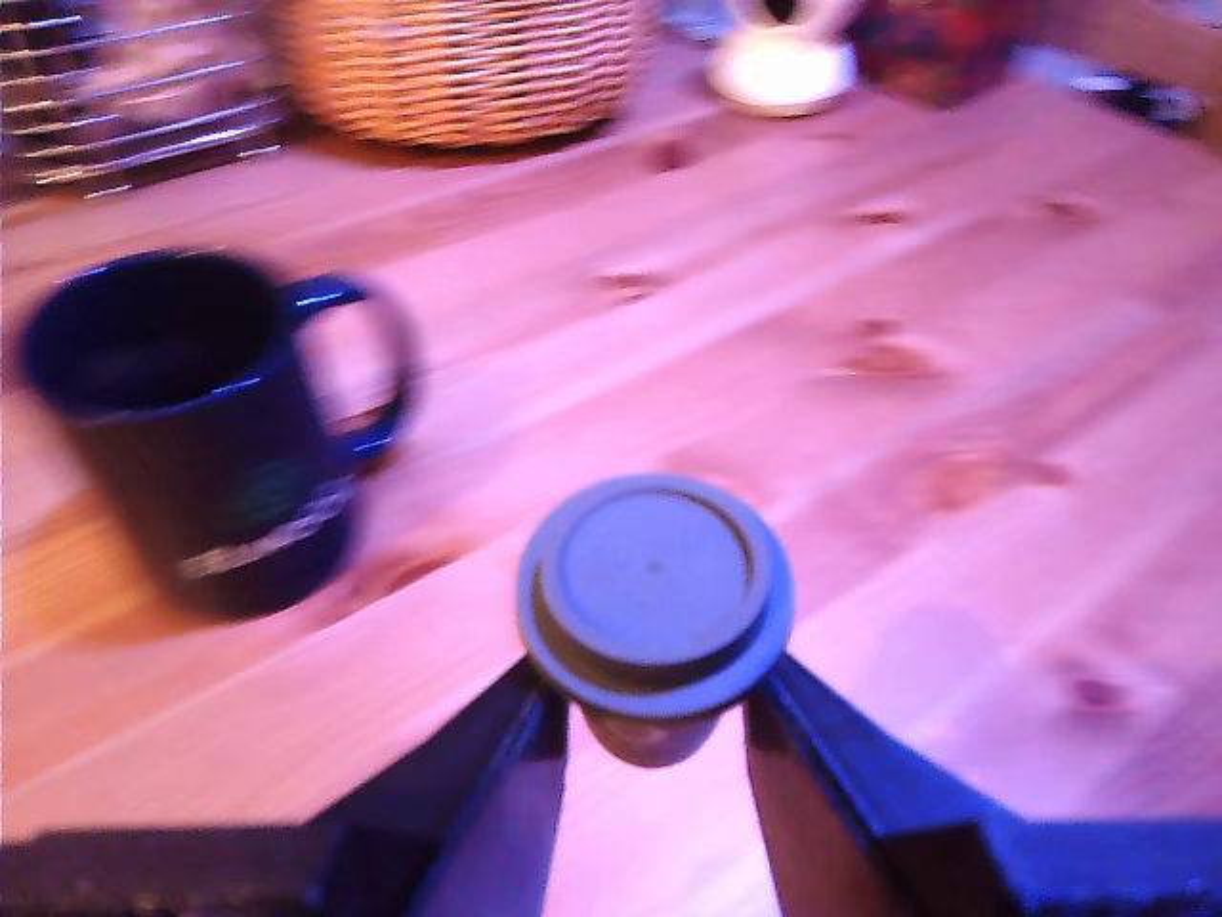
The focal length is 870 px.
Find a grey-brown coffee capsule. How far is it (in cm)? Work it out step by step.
Pixel: (655, 595)
Endpoints: (520, 567), (790, 628)
Apparent size = √((790 − 520)² + (628 − 567)²) = 277 px
True size ≈ 3.4 cm
Distance from the camera = focal length × true size ÷ apparent size = 870 × 3.4 ÷ 277 = 10.7 cm
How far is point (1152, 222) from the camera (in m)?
0.50
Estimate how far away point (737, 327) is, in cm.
41.9
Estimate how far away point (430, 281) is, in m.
0.44
